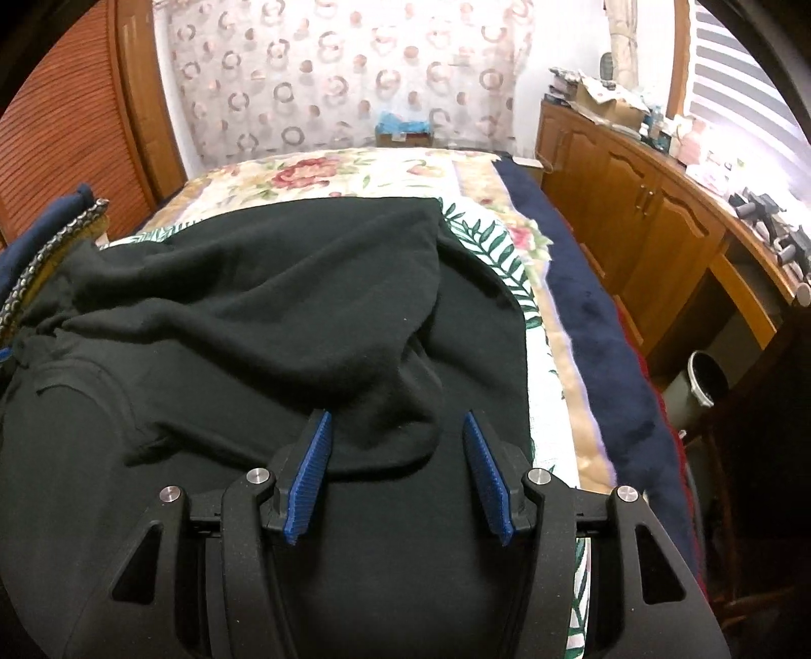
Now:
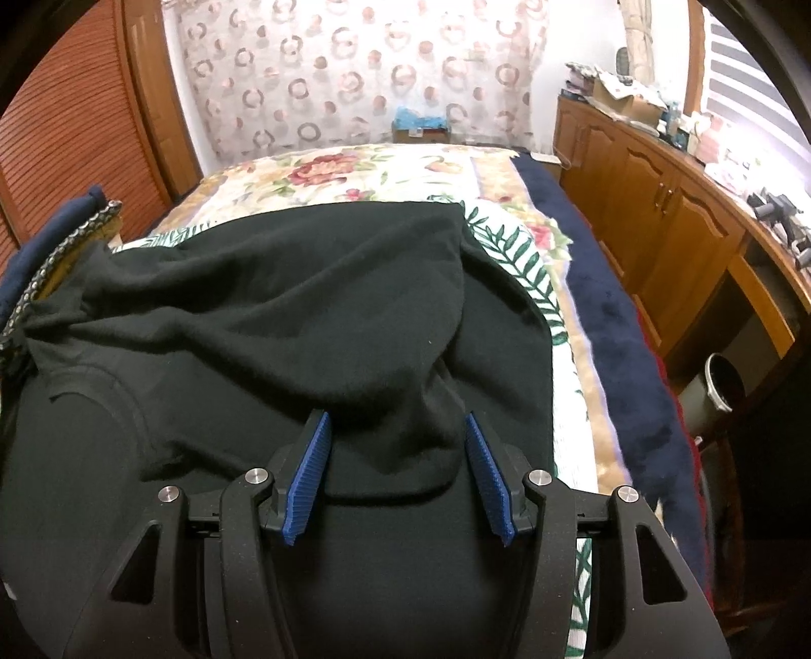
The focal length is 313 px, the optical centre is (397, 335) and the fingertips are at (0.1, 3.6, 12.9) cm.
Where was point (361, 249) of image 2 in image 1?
[341, 240]
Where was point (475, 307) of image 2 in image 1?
[451, 294]
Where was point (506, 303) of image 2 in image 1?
[481, 290]
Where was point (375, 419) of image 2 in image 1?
[353, 395]
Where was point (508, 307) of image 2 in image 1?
[483, 294]
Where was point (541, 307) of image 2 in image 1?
[515, 293]
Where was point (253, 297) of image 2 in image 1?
[237, 286]
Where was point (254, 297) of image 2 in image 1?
[238, 286]
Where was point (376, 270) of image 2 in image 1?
[356, 259]
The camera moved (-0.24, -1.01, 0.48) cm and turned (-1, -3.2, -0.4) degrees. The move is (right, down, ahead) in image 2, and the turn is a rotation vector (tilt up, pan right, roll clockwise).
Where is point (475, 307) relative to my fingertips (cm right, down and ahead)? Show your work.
Match in image 1: (451, 294)
Lens distortion: small
With the camera's turn undone = (451, 294) rotated by (1, 3.2, 0.4) degrees = (470, 288)
Shift in y = 288 - 307 = -19 px
Pixels from centre = 288 - 335 = -47 px
Depth = (focal length · move down - pixels from centre · move ahead) / shift = (313 · (-1.01) - (-47) · 0.48) / (-19) = (-316.13 - (-22.56)) / (-19) = -293.57 / (-19) = 15.5 cm
Right of the camera ≈ 4.0 cm
Down from the camera ≈ -1.4 cm
Offset = (right, down, depth) - fingertips = (4.0, -1.4, 15.5) - (0.1, 3.6, 12.9) = (3.9, -5.0, 2.6) cm
Between the fingers? no
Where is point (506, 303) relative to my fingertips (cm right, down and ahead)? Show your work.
Match in image 1: (481, 290)
Lens distortion: small
With the camera's turn undone = (481, 290) rotated by (1, 3.2, 0.4) degrees = (501, 284)
Shift in y = 284 - 303 = -19 px
Pixels from centre = 284 - 335 = -51 px
Depth = (focal length · move down - pixels from centre · move ahead) / shift = (313 · (-1.01) - (-51) · 0.48) / (-19) = (-316.13 - (-24.48)) / (-19) = -291.65 / (-19) = 15.3 cm
Right of the camera ≈ 5.6 cm
Down from the camera ≈ -1.7 cm
Offset = (right, down, depth) - fingertips = (5.6, -1.7, 15.3) - (0.1, 3.6, 12.9) = (5.5, -5.3, 2.4) cm
Between the fingers? no
